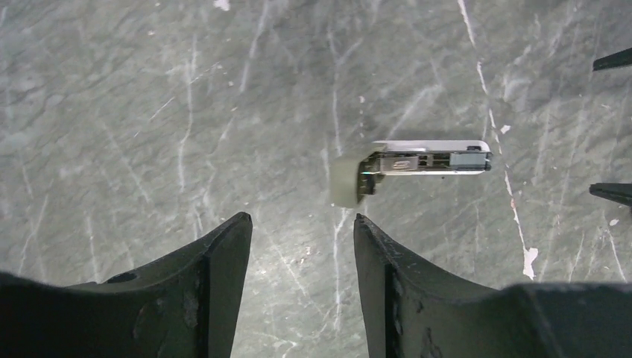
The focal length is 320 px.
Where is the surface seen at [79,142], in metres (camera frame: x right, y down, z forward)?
(-0.209, -0.034, 0.282)

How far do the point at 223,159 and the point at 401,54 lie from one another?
0.577 feet

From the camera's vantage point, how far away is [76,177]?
289 mm

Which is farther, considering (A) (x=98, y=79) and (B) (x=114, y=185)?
(B) (x=114, y=185)

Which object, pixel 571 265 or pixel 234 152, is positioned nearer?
pixel 234 152

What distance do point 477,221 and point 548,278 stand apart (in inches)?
3.83

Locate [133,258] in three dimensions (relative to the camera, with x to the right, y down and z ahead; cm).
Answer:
(-17.5, 7.4, 30.7)

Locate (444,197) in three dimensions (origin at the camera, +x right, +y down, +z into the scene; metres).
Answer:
(0.118, 0.015, 0.293)

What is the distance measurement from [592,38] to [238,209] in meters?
0.33

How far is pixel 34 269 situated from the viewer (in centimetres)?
30.9

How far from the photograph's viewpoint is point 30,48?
0.868 feet

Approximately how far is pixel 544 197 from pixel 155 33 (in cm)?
36.9

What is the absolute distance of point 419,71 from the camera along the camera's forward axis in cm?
26.8

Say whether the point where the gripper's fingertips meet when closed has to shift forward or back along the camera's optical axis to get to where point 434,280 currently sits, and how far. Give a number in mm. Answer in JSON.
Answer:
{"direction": "back", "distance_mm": 75}

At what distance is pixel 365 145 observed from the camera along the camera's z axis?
0.901ft

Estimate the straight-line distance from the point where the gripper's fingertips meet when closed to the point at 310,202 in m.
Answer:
0.14

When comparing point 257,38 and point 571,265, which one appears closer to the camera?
point 257,38

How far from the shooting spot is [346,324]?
1.060ft

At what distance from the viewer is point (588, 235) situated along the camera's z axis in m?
0.30

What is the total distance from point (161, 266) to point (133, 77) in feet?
0.80

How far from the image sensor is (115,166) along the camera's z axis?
0.29 meters

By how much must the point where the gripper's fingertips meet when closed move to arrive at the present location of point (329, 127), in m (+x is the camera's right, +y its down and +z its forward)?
(0.019, -0.063, 0.130)

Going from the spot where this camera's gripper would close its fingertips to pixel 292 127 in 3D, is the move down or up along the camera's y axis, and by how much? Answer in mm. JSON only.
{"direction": "up", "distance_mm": 63}

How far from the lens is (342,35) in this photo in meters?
0.26

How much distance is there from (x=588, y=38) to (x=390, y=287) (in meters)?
0.31
